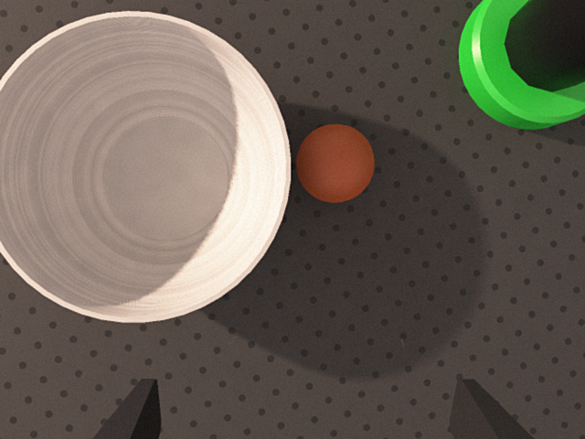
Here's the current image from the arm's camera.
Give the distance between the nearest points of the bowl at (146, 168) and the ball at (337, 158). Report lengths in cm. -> approx. 1.1 centimeters
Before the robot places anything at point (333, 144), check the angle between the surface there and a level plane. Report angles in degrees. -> approx. 23 deg
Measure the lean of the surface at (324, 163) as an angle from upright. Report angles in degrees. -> approx. 66 deg
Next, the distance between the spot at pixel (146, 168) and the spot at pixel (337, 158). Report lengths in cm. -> approx. 11.2 centimeters
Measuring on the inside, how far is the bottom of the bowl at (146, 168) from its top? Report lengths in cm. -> approx. 5.7 centimeters
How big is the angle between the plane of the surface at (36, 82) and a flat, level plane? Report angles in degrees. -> approx. 82 deg
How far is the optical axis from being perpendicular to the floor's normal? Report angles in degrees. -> approx. 87 deg
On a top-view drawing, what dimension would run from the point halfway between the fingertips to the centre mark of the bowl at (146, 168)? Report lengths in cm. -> approx. 10.0 centimeters
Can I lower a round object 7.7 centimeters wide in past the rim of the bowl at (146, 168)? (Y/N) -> Y
